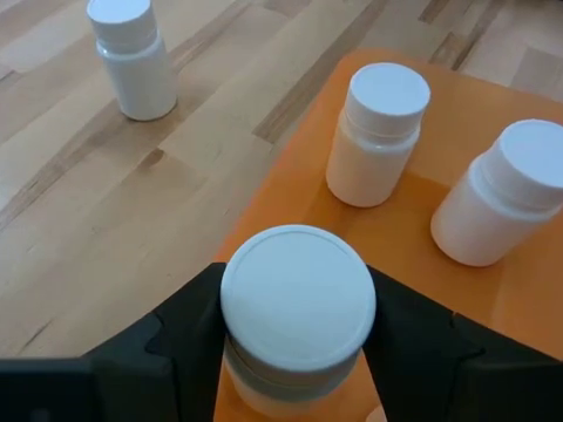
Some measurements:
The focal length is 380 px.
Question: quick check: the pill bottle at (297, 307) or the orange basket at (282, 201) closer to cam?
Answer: pill bottle

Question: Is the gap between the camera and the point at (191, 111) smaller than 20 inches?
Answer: yes

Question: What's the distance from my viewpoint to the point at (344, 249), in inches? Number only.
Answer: 4

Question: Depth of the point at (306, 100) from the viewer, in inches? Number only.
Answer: 11

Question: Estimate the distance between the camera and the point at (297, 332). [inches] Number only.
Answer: 3

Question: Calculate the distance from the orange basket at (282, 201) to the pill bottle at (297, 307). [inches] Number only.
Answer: 6

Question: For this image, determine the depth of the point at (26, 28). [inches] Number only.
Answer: 12

